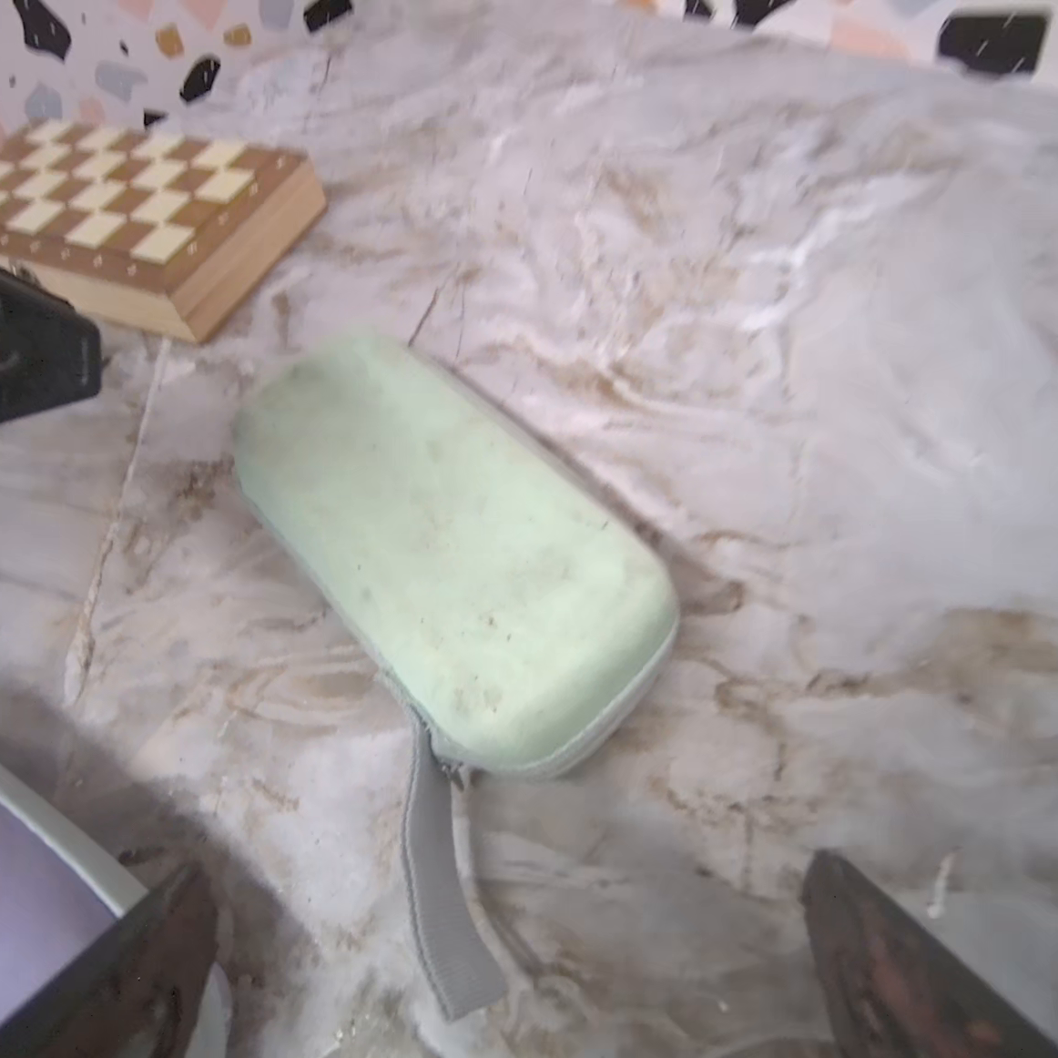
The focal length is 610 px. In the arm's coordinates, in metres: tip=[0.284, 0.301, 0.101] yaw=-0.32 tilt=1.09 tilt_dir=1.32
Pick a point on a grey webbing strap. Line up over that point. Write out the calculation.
Grey webbing strap: pixel (468, 984)
Going straight down, the gripper lands at: (557, 944)
Gap right in the picture ≈ -0.020 m
Gap up in the picture ≈ -0.009 m
Picture right, in the arm's axes = (cos(yaw), sin(yaw)) = (cos(-0.32), sin(-0.32)) = (0.949, -0.315)
Picture up, in the arm's axes = (-sin(yaw), cos(yaw)) = (0.315, 0.949)
Move = gap right · picture right + gap up · picture up = -0.020 · (0.949, -0.315) + (-0.009) · (0.315, 0.949) = (-0.022, -0.002) m
Goal = tip + move = (0.284, 0.301) + (-0.022, -0.002) = (0.262, 0.299) m
Distance to move = √((-0.022)² + (-0.002)²) = 0.022 m
Already lined up (within 0.02 m)? 0.022 ≥ 0.02, so no
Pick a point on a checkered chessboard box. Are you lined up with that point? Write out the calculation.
Checkered chessboard box: pixel (147, 225)
Going straight down, the gripper lands at: (557, 944)
Gap right in the picture ≈ -0.205 m
Gap up in the picture ≈ 0.304 m
Picture right, in the arm's axes = (cos(yaw), sin(yaw)) = (cos(-0.32), sin(-0.32)) = (0.949, -0.315)
Picture up, in the arm's axes = (-sin(yaw), cos(yaw)) = (0.315, 0.949)
Move = gap right · picture right + gap up · picture up = -0.205 · (0.949, -0.315) + 0.304 · (0.315, 0.949) = (-0.099, 0.353) m
Goal = tip + move = (0.284, 0.301) + (-0.099, 0.353) = (0.185, 0.654) m
Distance to move = √((-0.099)² + 0.353²) = 0.367 m
Lined up (within 0.02 m)? 0.367 ≥ 0.02, so no
